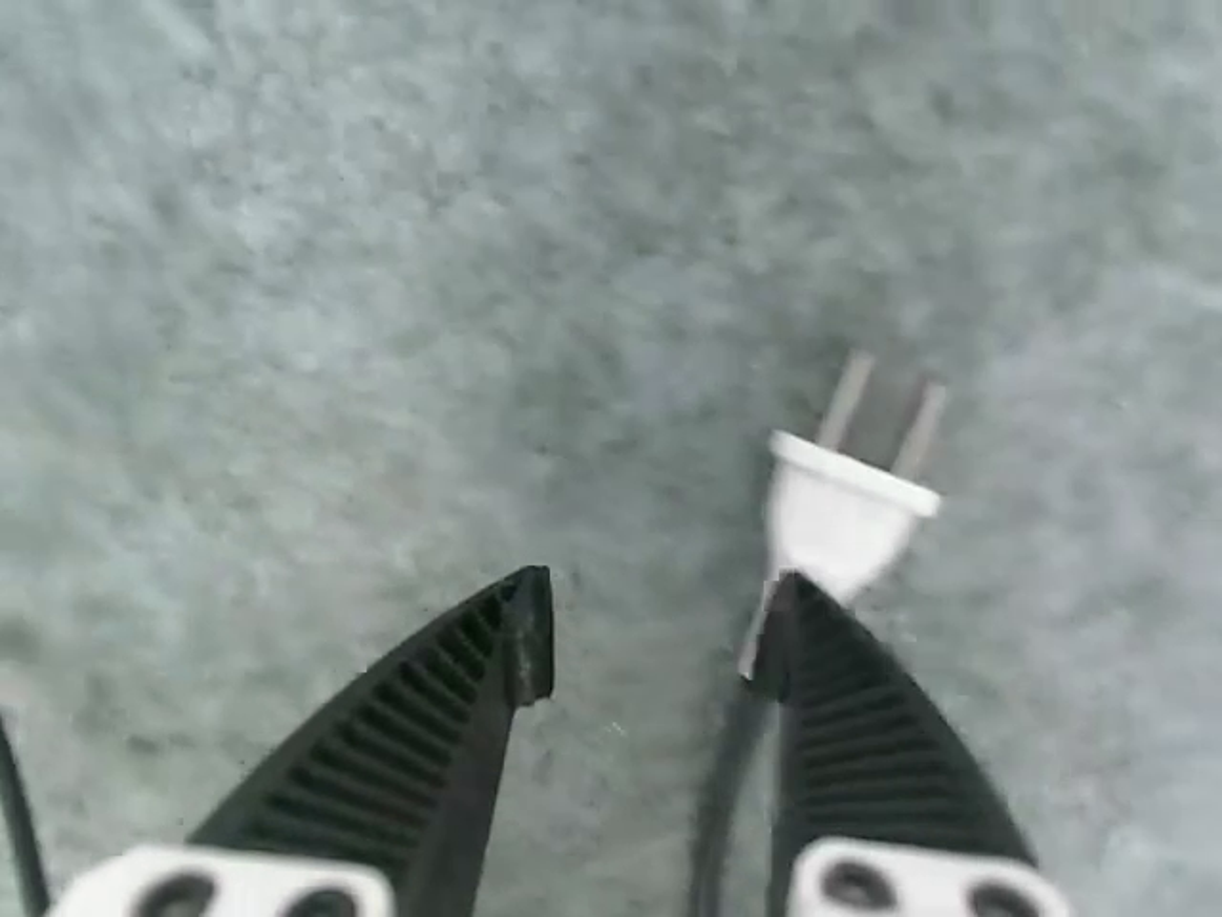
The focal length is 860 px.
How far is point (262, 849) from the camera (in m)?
0.08
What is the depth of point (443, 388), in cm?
14.0
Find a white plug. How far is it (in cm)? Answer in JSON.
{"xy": [842, 514], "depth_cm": 13.3}
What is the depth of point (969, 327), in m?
0.14
